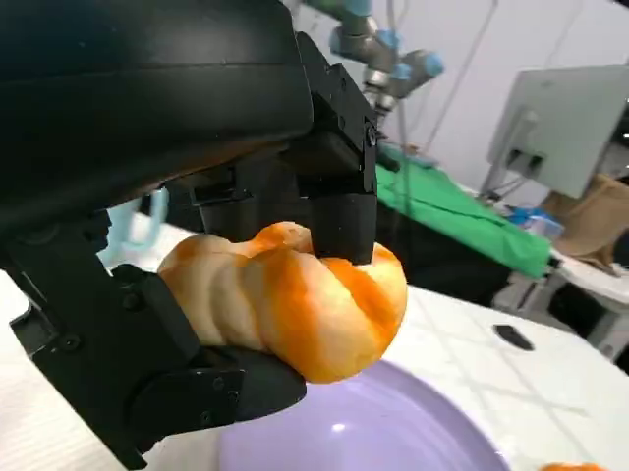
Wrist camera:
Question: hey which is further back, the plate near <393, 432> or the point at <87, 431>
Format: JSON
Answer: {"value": "plate near <393, 432>"}

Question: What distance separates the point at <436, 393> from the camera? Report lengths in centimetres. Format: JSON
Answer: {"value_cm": 30.7}

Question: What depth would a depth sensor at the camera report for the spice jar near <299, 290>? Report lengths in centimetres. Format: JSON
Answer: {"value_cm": null}

